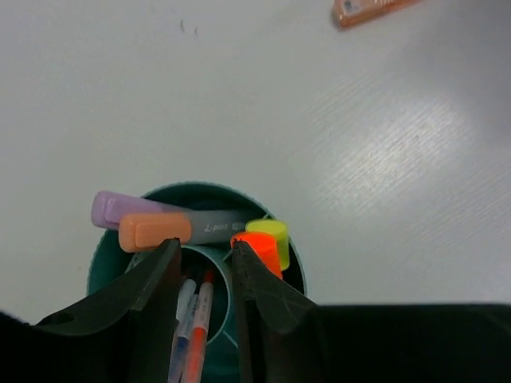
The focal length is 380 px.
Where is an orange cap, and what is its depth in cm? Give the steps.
Pixel: (142, 230)
Edges: (118, 233), (190, 231)
Span in the image = √((190 - 118)² + (233 - 231)²) = 72 px
Physical span ≈ 4.6 cm
Depth = focal length · physical span / span in the image = 380 · 4.6 / 72 = 24.3 cm
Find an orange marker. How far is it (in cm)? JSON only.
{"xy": [366, 4], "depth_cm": 33.2}
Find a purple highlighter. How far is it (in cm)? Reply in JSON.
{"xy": [112, 205], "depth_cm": 23.0}
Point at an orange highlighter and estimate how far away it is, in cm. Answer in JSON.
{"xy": [191, 376], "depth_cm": 20.4}
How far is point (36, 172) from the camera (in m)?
0.391
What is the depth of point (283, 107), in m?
0.347
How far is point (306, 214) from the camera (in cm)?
32.9
